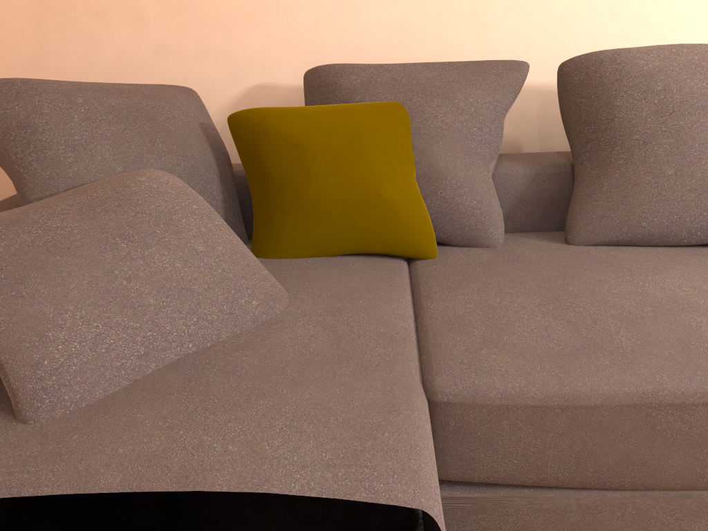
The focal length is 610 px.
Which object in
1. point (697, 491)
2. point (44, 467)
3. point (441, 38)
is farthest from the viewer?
point (441, 38)

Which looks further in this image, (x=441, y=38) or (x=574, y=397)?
(x=441, y=38)

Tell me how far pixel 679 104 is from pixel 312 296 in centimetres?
118

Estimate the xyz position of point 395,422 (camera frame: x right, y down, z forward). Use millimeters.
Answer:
(70, 266, 1043)

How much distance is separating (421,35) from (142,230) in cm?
145

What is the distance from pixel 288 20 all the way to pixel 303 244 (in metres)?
1.01

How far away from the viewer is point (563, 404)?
1.15m

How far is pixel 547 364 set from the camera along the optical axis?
120 centimetres

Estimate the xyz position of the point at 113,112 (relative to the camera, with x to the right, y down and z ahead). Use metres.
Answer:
(-0.68, -0.43, 1.74)

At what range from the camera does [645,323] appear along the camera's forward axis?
4.28 feet

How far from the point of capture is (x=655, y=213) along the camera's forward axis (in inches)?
69.0

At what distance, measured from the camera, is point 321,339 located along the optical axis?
130cm

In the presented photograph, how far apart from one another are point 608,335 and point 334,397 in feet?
1.96

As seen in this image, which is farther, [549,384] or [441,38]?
[441,38]

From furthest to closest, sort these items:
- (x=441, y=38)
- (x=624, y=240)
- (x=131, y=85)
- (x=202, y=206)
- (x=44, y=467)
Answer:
(x=441, y=38), (x=131, y=85), (x=624, y=240), (x=202, y=206), (x=44, y=467)

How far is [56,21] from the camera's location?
91.9 inches

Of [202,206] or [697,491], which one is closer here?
[697,491]

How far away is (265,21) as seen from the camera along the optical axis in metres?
2.30

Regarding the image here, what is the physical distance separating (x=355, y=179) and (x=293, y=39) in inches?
33.9

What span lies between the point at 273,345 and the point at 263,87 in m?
1.42

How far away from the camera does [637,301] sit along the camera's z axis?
139 cm

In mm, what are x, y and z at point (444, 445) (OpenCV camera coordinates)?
(177, 353, 1203)

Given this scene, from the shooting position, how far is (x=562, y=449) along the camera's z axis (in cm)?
118
